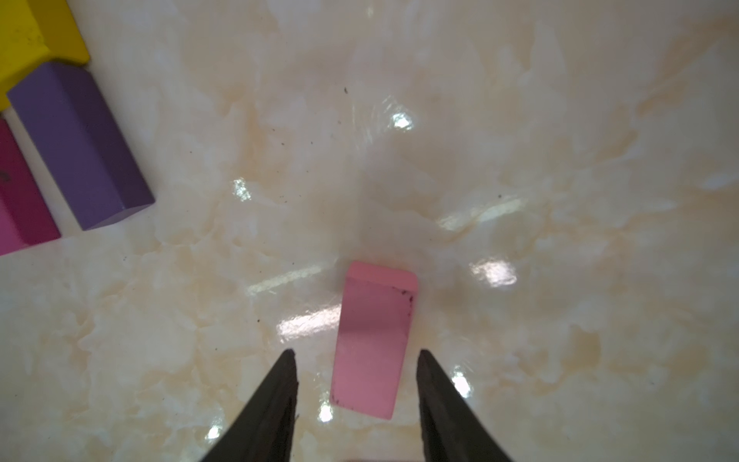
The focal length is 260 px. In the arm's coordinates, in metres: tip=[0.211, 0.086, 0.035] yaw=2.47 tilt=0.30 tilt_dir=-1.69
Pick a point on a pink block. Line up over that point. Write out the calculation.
Pink block: at (374, 340)
Spot straight below the gripper: (368, 349)
Error right in the image ≈ 0.003 m
Error up in the image ≈ 0.003 m
Image right, in the arm's axes = (cos(yaw), sin(yaw)) = (cos(2.47), sin(2.47)) = (-0.783, 0.622)
Image up, in the arm's axes = (-sin(yaw), cos(yaw)) = (-0.622, -0.783)
Move = error right * image right + error up * image up = 0.003 * (-0.783, 0.622) + 0.003 * (-0.622, -0.783) = (-0.004, 0.000) m
New position = tip + move = (0.211, 0.086) + (-0.004, 0.000) = (0.207, 0.086) m
Length of the move = sqrt((-0.004)^2 + 0.000^2) = 0.004 m
Lined up before the move (within 0.02 m)? 0.004 < 0.02, so yes
